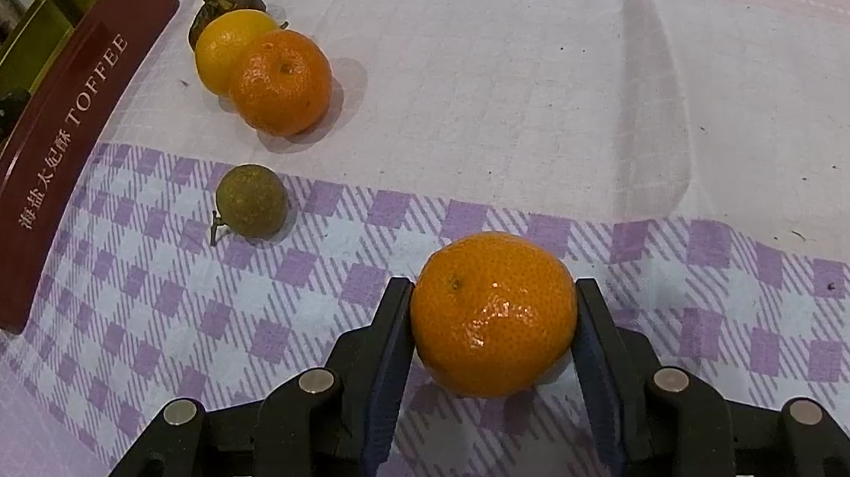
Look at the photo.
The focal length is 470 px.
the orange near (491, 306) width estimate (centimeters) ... 3.7
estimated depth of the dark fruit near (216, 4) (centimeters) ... 18.3
